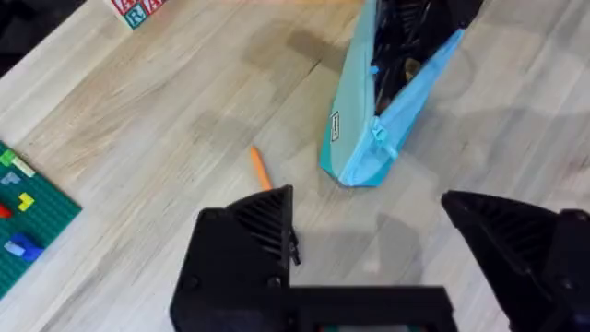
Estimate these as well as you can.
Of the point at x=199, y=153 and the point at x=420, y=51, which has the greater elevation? The point at x=420, y=51.
